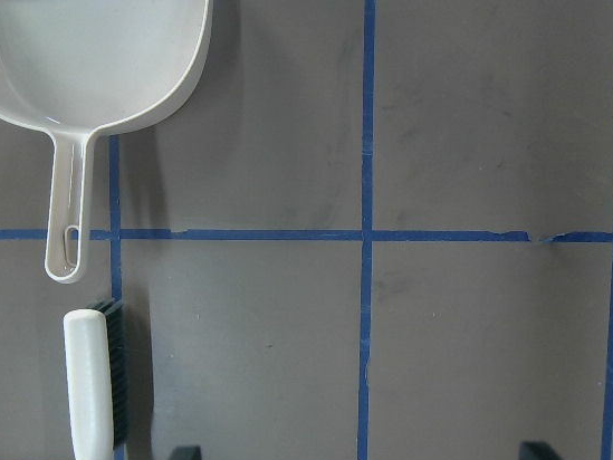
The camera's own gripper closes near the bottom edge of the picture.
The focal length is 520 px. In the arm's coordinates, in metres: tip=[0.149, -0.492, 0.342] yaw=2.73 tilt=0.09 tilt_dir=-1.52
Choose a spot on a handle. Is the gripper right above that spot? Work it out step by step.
Handle: pixel (69, 203)
Where the gripper would land: (347, 322)
Error right in the picture: about -0.236 m
Error up in the picture: about 0.113 m
Picture right, in the arm's axes = (cos(yaw), sin(yaw)) = (cos(2.73), sin(2.73)) = (-0.916, 0.400)
Picture up, in the arm's axes = (-sin(yaw), cos(yaw)) = (-0.400, -0.916)
Move = error right * picture right + error up * picture up = -0.236 * (-0.916, 0.400) + 0.113 * (-0.400, -0.916) = (0.171, -0.198) m
Goal = tip + move = (0.149, -0.492) + (0.171, -0.198) = (0.320, -0.690) m
Distance to move = sqrt(0.171^2 + (-0.198)^2) = 0.262 m
Lined up (within 0.02 m)? 0.262 >= 0.02, so no
